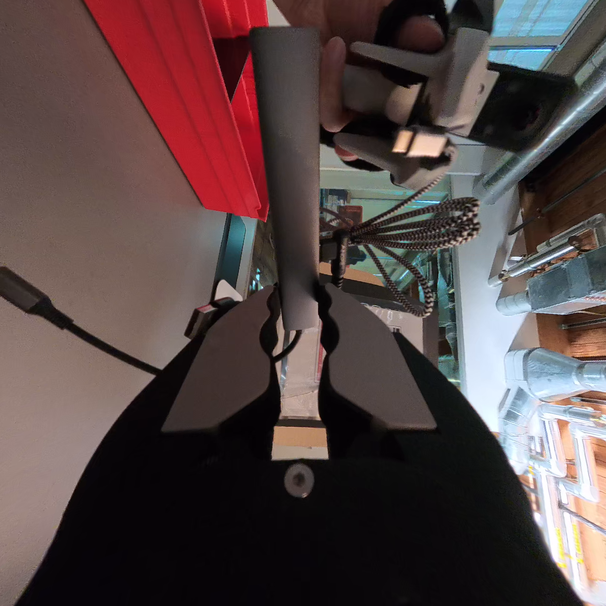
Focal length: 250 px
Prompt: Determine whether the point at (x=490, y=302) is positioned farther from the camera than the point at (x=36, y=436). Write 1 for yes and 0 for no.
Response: 1

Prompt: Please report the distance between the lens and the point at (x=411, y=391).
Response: Looks like 7.2 cm.

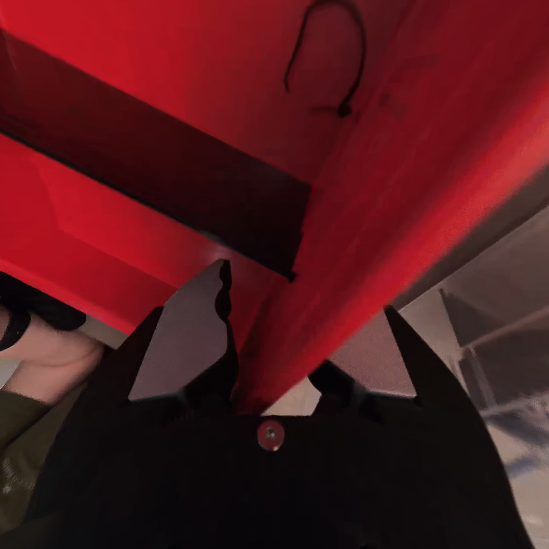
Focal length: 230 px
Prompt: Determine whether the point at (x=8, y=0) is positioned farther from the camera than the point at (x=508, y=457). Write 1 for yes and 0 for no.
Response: 1

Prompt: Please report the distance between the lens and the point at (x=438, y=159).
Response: Looks like 3.4 cm.

